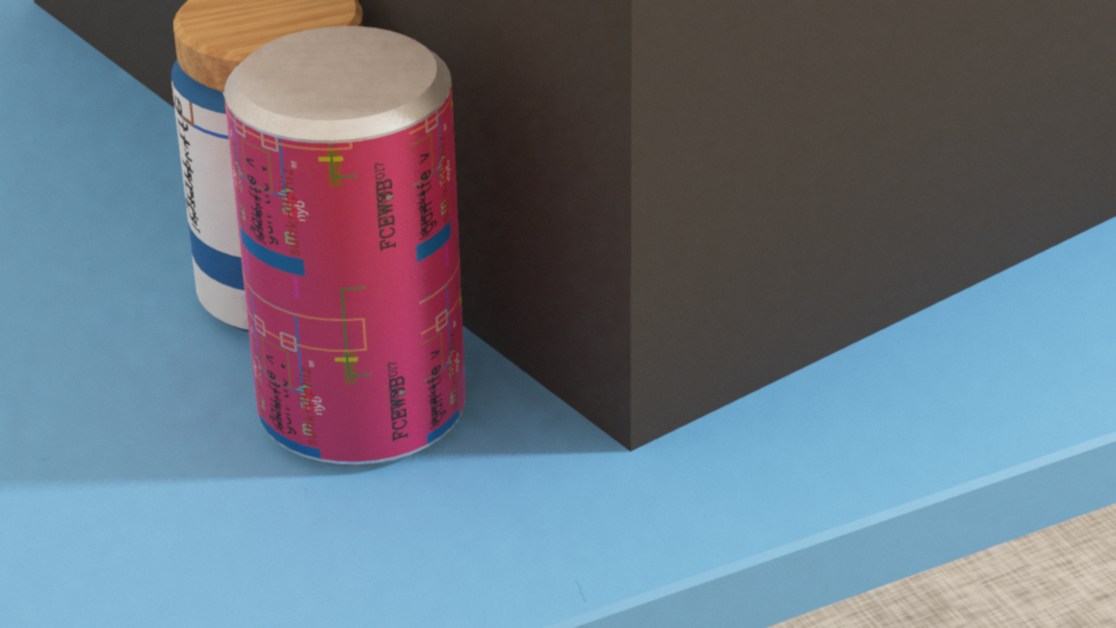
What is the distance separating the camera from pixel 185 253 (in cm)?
84.5

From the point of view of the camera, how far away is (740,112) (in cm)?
70.7

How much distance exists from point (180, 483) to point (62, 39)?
0.31 m

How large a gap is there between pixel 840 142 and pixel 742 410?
9.1cm

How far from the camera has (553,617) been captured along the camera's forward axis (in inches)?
26.82

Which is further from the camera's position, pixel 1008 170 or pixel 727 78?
pixel 1008 170

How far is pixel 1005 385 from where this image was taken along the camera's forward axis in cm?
77.1

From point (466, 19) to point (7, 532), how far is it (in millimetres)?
207

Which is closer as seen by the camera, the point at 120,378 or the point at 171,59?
the point at 120,378

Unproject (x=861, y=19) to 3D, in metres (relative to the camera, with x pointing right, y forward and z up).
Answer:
(0.091, 0.722, 0.089)

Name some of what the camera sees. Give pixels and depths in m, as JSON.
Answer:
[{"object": "can", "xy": [349, 242], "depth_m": 0.691}]

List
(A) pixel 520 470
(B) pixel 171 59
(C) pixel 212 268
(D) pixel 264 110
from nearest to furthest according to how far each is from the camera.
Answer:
1. (D) pixel 264 110
2. (A) pixel 520 470
3. (C) pixel 212 268
4. (B) pixel 171 59

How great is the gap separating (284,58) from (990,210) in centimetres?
25.1

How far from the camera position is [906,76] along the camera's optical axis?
29.42 inches

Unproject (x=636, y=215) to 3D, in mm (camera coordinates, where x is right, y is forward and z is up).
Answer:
(23, 699, 29)

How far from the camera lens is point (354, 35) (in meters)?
0.72

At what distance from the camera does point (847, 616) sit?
1.89 meters

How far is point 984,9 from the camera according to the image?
0.76 meters
